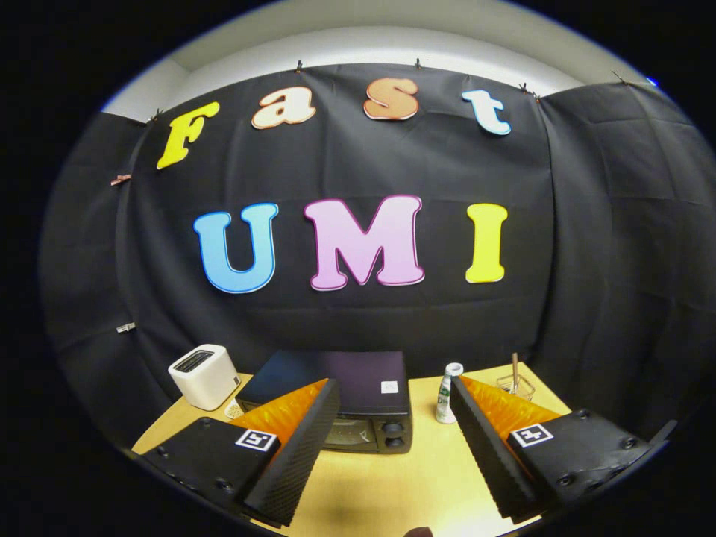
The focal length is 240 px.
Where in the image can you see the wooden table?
[389,477]

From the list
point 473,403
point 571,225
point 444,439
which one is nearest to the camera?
point 473,403

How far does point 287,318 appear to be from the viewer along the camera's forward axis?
2.641ft

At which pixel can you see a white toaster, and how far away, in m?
(203, 377), 0.516 m

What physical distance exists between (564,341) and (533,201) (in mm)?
670

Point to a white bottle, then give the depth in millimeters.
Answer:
(443,402), 444 millimeters

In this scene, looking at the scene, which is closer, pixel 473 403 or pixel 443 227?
pixel 473 403

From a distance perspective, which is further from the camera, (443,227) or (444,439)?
(443,227)

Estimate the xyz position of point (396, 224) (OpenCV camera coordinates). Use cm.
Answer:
(11.8, -15.8, 75.0)

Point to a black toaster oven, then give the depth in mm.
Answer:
(359, 395), 377 mm

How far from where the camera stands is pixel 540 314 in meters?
0.802

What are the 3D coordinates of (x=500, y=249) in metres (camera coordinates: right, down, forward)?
(0.496, -0.083, 0.756)

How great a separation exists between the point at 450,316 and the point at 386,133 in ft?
2.487

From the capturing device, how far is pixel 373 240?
0.760 meters

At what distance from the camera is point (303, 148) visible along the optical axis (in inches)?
27.88

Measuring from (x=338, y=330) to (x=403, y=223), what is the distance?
0.460m

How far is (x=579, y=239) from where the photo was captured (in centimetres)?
62.4

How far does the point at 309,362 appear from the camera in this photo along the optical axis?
50.2 cm

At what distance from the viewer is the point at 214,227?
75.2 centimetres

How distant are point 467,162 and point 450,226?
0.271 m

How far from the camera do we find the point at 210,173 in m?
0.718
